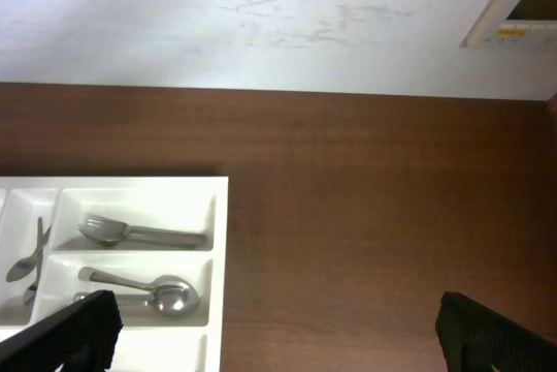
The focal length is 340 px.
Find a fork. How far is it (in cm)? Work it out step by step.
Position in the image: (108, 231)
Edges: (78, 226), (196, 247)
Size in pixels = √((196 - 78)² + (247 - 226)²) = 120 px
Real size ≈ 19.2 cm
Depth = focal length × real size / size in pixels = 340 × 19.2 / 120 = 54.4 cm
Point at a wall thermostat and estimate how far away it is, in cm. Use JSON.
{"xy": [519, 24], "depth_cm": 46.5}
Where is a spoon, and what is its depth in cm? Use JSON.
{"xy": [172, 299], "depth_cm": 49.7}
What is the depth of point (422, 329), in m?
0.495
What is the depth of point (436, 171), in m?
0.588
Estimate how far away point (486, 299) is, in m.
0.511
